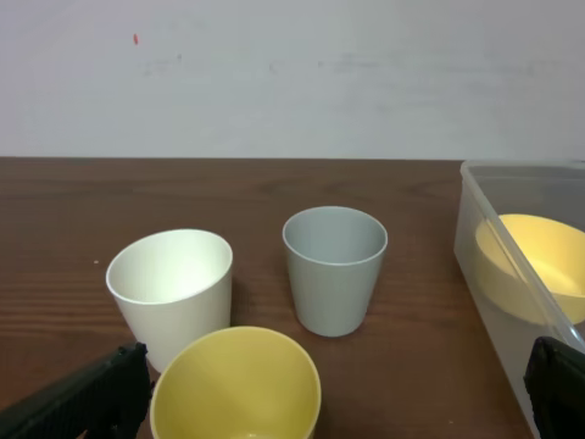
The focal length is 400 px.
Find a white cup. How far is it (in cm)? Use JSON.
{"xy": [170, 272], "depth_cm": 29.2}
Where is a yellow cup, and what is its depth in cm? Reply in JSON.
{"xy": [237, 390], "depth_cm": 22.7}
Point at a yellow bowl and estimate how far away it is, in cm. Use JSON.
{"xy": [578, 267], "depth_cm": 35.6}
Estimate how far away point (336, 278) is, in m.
0.27
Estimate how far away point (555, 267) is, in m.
0.37
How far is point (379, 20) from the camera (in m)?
0.50
